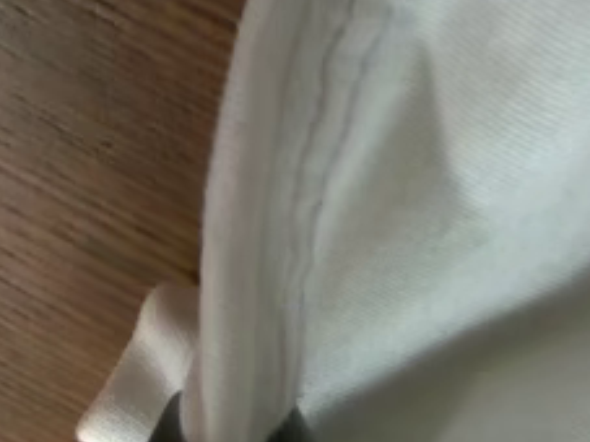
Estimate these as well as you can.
What is the distance between the small white tag @ [141, 380] and the spot at pixel [310, 370], measured point to point? Use a full sentence. A straight line from the small white tag @ [141, 380] to the spot at pixel [310, 370] would be 25 mm long.
In this image, is the spot at pixel [419, 123] over 46 mm away from the camera? (Y/N) Y
Is the small white tag @ [141, 380] nearer the camera than the spot at pixel [409, 180], or is it the reverse? Use a full sentence. Measured from the camera, the closer of the small white tag @ [141, 380] and the spot at pixel [409, 180] is the spot at pixel [409, 180].
Estimate depth: the spot at pixel [372, 357]. Use a full sentence. The distance from the camera to the spot at pixel [372, 357] is 105 mm.
What depth would a depth sensor at the camera report for the spot at pixel [375, 235]? Use a full sentence. In this image, the depth of the spot at pixel [375, 235] is roughly 98 mm.
Can you measure the spot at pixel [409, 180] to the spot at pixel [139, 165]? Use a full sentence. The real-world distance between the spot at pixel [409, 180] and the spot at pixel [139, 165] is approximately 32 mm.
depth from camera for the spot at pixel [139, 165]
Use a full sentence. From the viewpoint of this photo, the spot at pixel [139, 165] is 102 mm away.
